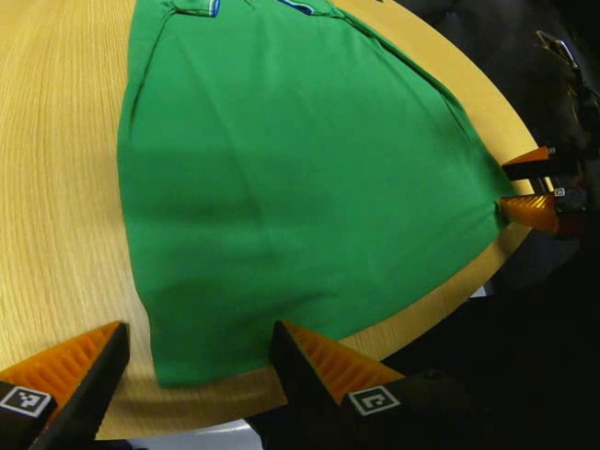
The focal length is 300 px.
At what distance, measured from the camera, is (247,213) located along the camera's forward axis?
15.8 cm

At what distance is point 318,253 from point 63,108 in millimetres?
200

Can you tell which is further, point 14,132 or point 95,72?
point 95,72

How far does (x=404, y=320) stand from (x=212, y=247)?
0.453ft

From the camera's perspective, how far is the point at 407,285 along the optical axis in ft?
0.614

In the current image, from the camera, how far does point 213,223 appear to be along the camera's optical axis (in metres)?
0.148

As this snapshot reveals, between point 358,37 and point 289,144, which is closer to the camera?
point 289,144

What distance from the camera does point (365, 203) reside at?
19.2 centimetres

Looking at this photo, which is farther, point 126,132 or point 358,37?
point 358,37

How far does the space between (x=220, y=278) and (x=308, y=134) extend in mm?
123

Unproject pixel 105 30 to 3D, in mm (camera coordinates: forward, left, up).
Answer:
(174, 163, 214)

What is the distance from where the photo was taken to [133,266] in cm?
12.6

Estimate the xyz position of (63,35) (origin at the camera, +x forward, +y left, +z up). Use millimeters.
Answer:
(156, 206, 215)

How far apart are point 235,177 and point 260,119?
0.055m

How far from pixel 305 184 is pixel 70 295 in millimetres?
151

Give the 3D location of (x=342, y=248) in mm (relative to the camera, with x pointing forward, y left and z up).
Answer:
(174, -26, -16)

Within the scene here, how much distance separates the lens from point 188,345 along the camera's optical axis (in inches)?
4.90

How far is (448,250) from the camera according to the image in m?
0.213

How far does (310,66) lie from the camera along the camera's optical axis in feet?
0.750

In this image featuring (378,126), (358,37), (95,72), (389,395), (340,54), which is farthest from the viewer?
(358,37)

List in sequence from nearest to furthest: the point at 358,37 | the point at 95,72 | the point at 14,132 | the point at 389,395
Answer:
1. the point at 389,395
2. the point at 14,132
3. the point at 95,72
4. the point at 358,37

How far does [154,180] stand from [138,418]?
14.8cm

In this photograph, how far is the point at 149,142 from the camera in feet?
0.493
